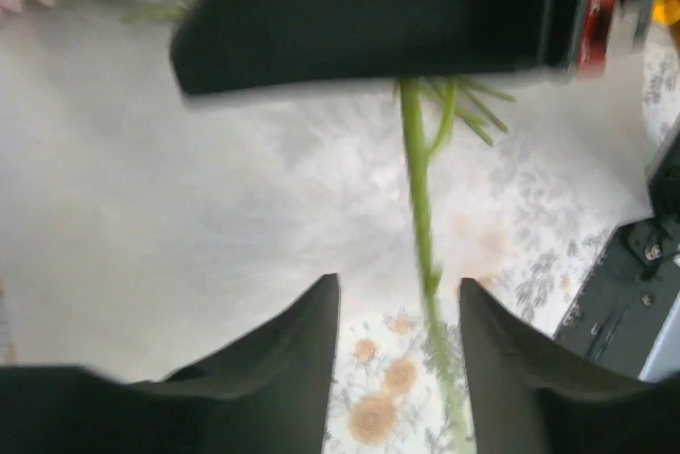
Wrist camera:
<question>Picture the camera frozen in place: which way must the paper at pixel <176, 212> move to reach the horizontal centre of the image?
[a] left [b] right</question>
<answer>b</answer>
<question>If the stem at pixel <460, 424> were picked up and set down at the paper at pixel <176, 212>, which way would it have moved across the image: left or right?
[a] left [b] right</question>
<answer>a</answer>
<question>On the screen, to get to the paper at pixel <176, 212>, which vertical direction does the stem at pixel <460, 424> need to take?
[a] up [b] down</question>
<answer>a</answer>
<question>Would the fingertips go beyond being level with the stem at pixel <460, 424> if the gripper moved 8.1 cm the way it points?
[a] No [b] Yes</question>
<answer>b</answer>
